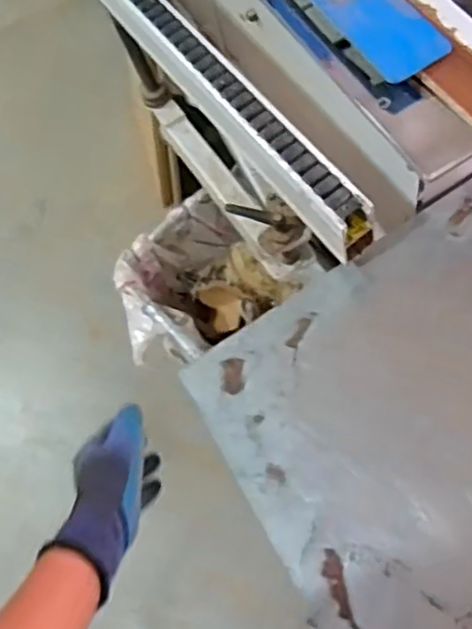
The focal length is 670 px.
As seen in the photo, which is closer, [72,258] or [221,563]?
[221,563]

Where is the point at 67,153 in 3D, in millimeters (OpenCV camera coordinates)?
(-556, -545, 2250)

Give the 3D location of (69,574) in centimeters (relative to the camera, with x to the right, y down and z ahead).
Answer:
(-11.5, 17.9, 54.2)

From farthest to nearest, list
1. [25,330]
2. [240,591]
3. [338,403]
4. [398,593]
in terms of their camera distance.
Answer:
[25,330]
[240,591]
[338,403]
[398,593]

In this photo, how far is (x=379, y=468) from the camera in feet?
2.20

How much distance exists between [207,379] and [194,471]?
74.9 centimetres

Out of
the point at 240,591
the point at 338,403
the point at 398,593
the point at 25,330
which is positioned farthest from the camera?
the point at 25,330

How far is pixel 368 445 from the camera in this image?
681 millimetres

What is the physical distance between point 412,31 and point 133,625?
4.009 feet

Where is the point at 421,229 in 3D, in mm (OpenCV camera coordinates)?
(212, -98, 748)

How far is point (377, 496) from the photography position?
66.1 centimetres

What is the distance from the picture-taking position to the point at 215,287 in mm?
1517

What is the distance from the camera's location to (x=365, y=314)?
0.73 m

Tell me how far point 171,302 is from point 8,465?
1.787 feet

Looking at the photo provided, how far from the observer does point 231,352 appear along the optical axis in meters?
0.74

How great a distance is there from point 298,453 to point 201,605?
815 millimetres

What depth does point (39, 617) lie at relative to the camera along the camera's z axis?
0.50m

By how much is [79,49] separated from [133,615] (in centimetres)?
166.0

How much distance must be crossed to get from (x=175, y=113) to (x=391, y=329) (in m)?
0.67

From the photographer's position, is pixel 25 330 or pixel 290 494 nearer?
pixel 290 494

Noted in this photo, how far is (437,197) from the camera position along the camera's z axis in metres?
0.76

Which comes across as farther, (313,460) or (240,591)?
(240,591)

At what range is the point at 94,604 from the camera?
1.866 ft
